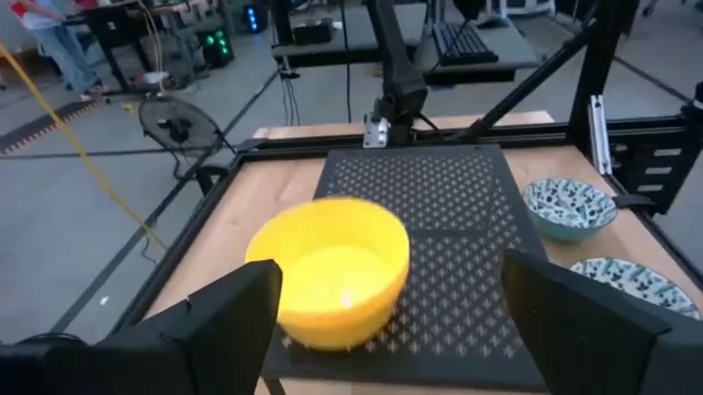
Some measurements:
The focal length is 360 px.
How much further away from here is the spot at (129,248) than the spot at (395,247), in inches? 70.1 inches
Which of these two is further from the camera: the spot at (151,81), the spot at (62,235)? The spot at (151,81)
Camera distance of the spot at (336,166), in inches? 18.9 inches
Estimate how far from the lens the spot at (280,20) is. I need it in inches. 42.2 inches
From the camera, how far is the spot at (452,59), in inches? 41.8 inches
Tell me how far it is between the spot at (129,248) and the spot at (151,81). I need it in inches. 123.0 inches
